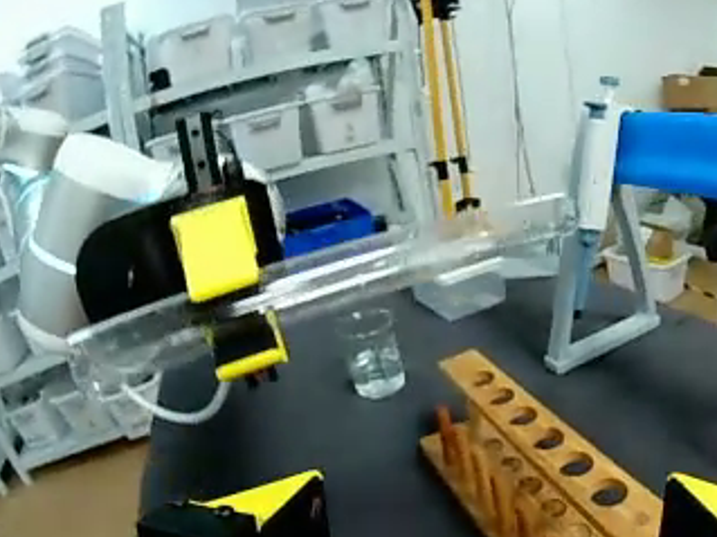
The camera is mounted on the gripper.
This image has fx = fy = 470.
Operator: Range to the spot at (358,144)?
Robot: Roughly 186.6 cm.
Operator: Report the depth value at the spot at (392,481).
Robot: Roughly 38.2 cm.
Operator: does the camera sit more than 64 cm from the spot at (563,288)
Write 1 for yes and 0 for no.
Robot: 0
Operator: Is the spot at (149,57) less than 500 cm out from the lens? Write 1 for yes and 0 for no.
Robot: 1
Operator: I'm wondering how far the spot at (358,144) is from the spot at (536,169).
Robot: Roughly 134.7 cm.
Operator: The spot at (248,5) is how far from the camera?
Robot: Roughly 210.4 cm.
